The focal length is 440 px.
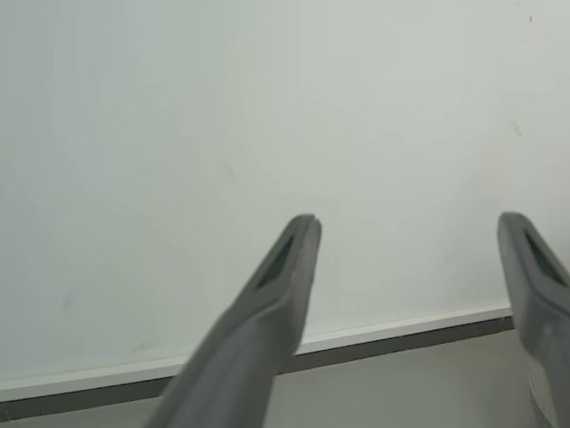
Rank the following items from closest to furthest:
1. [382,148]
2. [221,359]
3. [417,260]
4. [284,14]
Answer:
[221,359]
[284,14]
[382,148]
[417,260]

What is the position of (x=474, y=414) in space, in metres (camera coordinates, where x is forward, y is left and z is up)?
(0.690, -0.305, -0.333)

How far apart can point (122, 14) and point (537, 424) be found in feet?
2.675

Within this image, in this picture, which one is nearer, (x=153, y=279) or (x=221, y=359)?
(x=221, y=359)

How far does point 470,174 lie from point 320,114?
0.869 feet

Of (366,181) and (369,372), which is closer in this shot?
(366,181)

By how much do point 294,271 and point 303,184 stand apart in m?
0.543

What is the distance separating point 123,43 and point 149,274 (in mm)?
303

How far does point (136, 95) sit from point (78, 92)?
0.189 ft

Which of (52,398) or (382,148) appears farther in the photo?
(52,398)

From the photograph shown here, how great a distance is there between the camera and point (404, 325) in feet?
2.552

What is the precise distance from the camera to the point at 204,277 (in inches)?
26.77

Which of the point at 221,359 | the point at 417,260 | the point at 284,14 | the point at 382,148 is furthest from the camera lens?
the point at 417,260

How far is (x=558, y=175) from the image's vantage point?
68.6 centimetres

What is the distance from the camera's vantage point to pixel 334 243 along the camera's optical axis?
684mm

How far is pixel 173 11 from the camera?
1.682 feet

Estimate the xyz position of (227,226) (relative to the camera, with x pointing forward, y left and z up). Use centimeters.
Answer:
(64.7, 7.4, -1.6)

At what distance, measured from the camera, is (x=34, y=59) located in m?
0.523

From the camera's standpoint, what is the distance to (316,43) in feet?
1.781

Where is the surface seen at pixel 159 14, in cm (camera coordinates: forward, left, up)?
(51.3, 13.4, 21.7)

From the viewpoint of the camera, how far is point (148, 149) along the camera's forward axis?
1.912 ft

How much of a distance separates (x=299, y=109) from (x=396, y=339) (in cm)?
46.5

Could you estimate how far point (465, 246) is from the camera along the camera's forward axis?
0.727 m
